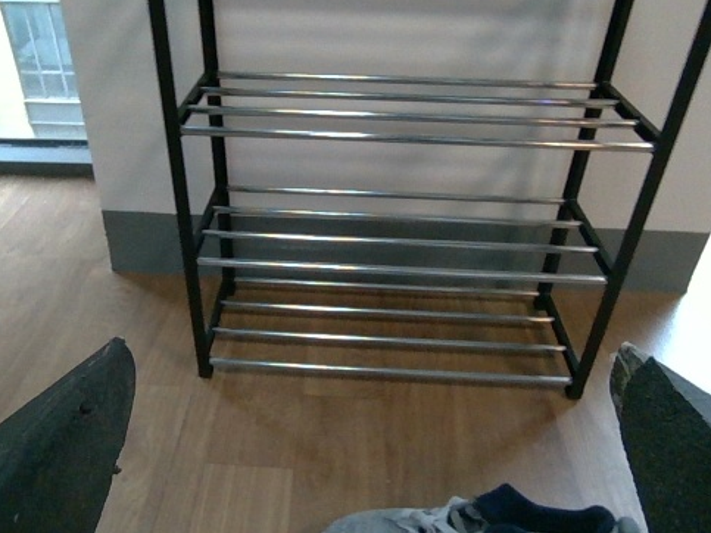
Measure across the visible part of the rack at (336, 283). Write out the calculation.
Real size ≈ 46.6 cm
Edges: (167, 136), (676, 136)
Size in the image = 676 - 167 = 509 px
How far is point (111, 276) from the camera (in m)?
0.962
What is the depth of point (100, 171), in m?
0.881
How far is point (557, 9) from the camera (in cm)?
69.7
